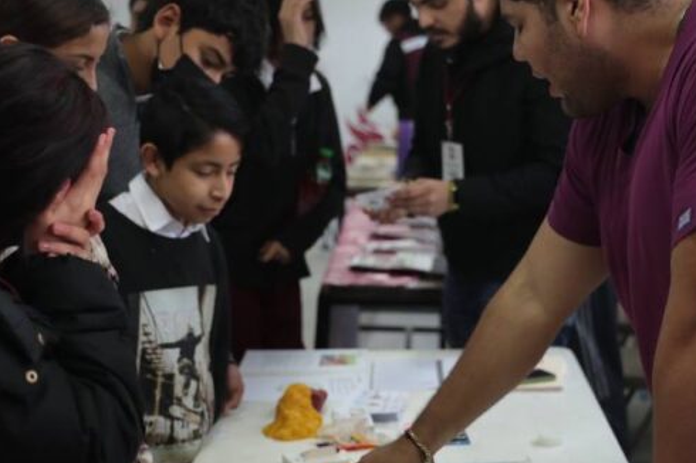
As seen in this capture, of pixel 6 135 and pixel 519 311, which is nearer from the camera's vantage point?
pixel 6 135

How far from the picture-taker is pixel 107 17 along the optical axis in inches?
85.7

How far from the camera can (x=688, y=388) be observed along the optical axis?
1244mm

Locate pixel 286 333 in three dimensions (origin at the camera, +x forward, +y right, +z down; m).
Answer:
(3.30, -0.16, 0.27)

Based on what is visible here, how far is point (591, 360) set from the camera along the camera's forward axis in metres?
3.14

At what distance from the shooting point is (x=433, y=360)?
101 inches

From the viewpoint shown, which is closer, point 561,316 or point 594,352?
point 561,316

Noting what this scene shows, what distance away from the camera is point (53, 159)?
47.0 inches

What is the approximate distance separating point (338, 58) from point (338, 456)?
33.8 ft

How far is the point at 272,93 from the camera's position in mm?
3071

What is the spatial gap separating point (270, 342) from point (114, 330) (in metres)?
2.01

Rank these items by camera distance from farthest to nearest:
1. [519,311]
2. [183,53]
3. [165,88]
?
[183,53] > [165,88] > [519,311]

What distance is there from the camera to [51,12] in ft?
6.78

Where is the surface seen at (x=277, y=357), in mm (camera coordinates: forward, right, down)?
(2600, -147, 264)

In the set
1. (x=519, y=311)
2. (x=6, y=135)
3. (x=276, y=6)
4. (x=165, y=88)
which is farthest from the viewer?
(x=276, y=6)

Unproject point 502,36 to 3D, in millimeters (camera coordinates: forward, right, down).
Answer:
(2850, 358, -453)

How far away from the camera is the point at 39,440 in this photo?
114 centimetres

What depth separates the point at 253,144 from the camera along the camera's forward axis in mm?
3053

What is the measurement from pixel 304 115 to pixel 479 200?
67 cm

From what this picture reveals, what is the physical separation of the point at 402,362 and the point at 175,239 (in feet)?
2.06

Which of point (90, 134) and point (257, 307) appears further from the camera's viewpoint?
point (257, 307)

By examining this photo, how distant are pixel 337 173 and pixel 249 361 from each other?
0.95 metres

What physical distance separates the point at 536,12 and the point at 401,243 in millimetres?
2663
